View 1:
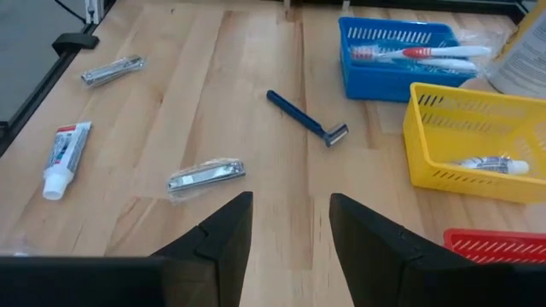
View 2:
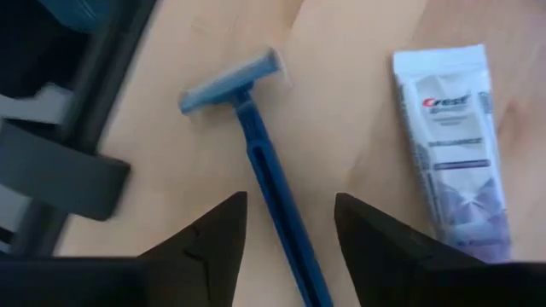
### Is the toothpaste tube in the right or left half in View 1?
Left.

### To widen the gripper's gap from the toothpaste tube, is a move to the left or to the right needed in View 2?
Left.

